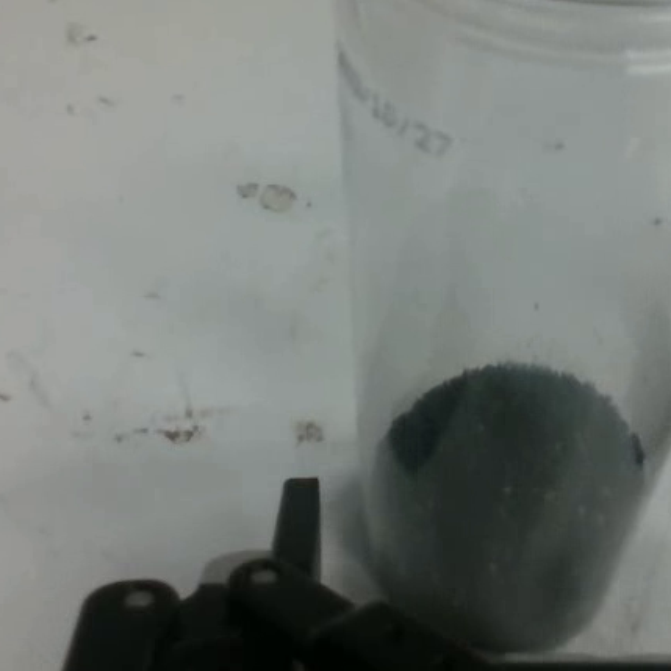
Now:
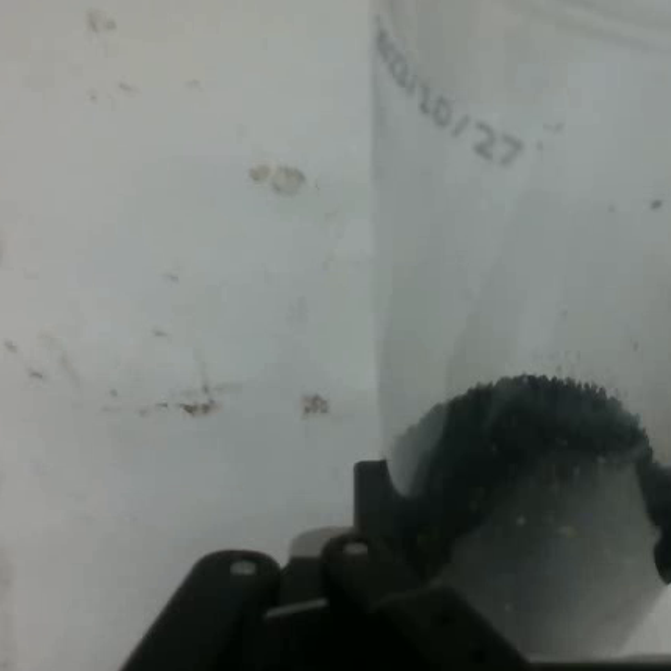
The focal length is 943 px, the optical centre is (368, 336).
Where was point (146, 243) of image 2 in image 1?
[125, 259]
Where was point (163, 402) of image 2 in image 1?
[142, 428]
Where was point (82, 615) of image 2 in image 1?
[45, 663]
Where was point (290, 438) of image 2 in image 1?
[280, 468]
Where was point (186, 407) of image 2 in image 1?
[168, 433]
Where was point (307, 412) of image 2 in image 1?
[300, 440]
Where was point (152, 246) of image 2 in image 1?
[132, 262]
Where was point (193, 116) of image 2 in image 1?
[177, 130]
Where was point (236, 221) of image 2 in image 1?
[223, 238]
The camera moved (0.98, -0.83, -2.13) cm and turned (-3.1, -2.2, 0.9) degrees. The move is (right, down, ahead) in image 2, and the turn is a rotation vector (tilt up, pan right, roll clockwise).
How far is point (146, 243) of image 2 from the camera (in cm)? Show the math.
Match in image 1: (125, 259)
Lens distortion: small
With the camera's turn undone = (125, 259) rotated by (3.1, 2.2, -0.9) degrees = (160, 212)
Shift in y = 212 − 243 = -31 px
Pixels from centre = 212 − 336 = -124 px
Depth = (focal length × move down − pixels from centre × move ahead) / shift = (943 × (-0.83) − (-124) × (-2.13)) / (-31) = (-782.69 − 264.12) / (-31) = -1046.81 / (-31) = 33.8 cm
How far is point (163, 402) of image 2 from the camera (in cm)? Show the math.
Match in image 1: (142, 428)
Lens distortion: small
With the camera's turn undone = (142, 428) rotated by (3.1, 2.2, -0.9) degrees = (182, 379)
Shift in y = 379 − 402 = -23 px
Pixels from centre = 379 − 336 = 43 px
Depth = (focal length × move down − pixels from centre × move ahead) / shift = (943 × (-0.83) − 43 × (-2.13)) / (-23) = (-782.69 − (-91.59)) / (-23) = -691.1 / (-23) = 30.0 cm
